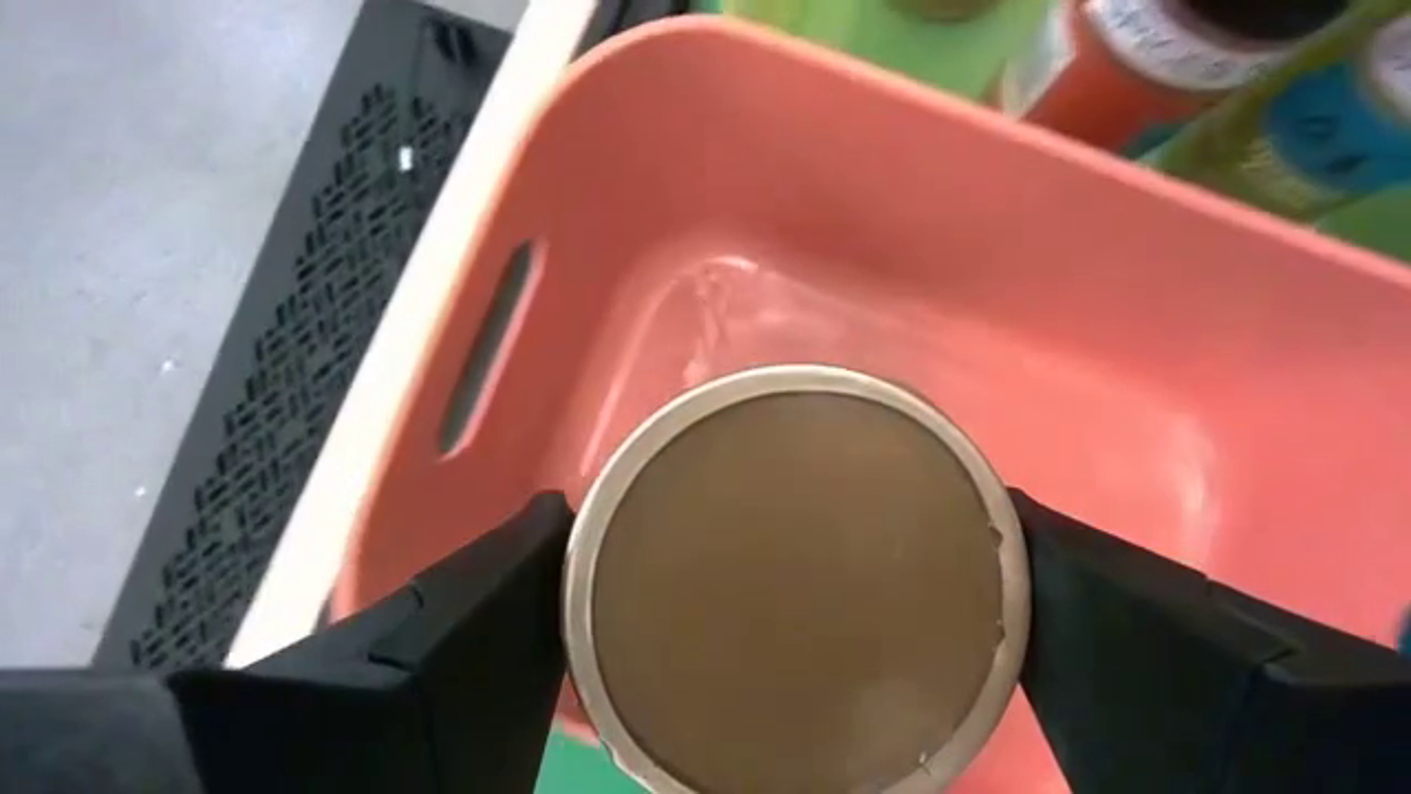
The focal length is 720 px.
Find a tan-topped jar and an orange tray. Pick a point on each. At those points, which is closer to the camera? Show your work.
Tan-topped jar: pixel (794, 576), depth ≈ 9.0 cm
Orange tray: pixel (1235, 444), depth ≈ 19.2 cm
Depths: 9.0 < 19.2
Answer: tan-topped jar
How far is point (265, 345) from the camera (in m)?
0.464
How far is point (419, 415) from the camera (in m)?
0.129
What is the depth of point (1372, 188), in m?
0.165
